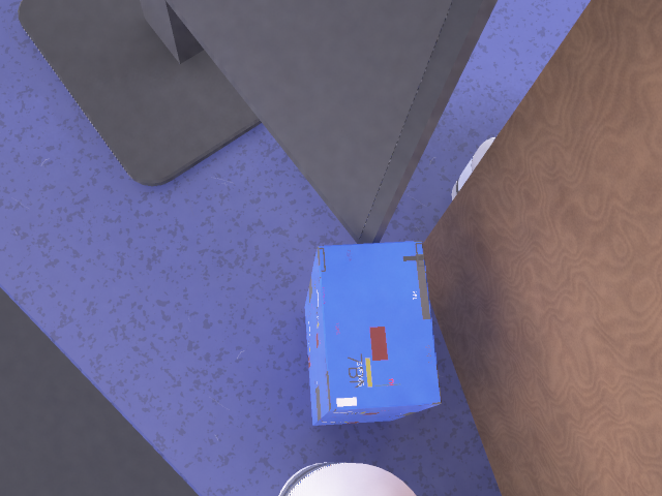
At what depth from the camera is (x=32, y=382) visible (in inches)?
49.06

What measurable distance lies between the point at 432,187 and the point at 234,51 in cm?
24.1

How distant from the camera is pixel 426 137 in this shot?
0.285 metres

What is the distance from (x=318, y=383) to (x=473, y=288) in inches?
4.64

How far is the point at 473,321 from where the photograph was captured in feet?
1.576

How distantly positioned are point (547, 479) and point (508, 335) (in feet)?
0.299

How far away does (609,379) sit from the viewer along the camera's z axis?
323mm

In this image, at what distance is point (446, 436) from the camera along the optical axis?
53.7cm

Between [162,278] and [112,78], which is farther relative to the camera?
[112,78]

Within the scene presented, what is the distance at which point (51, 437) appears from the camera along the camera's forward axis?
1.222 m

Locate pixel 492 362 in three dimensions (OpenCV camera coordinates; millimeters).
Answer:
(106, 75, 465)

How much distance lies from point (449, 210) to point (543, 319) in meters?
0.115

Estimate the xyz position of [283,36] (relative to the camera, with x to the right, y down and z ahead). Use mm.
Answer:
(-22, -100, 334)

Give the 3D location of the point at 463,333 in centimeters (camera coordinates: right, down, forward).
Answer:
(9.5, 6.1, 50.7)

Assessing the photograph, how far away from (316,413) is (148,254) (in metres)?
0.189

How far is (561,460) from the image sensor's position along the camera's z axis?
1.320 feet

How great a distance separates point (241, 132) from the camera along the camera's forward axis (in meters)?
0.589

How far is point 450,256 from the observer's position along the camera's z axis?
19.22 inches

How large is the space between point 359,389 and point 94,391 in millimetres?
995
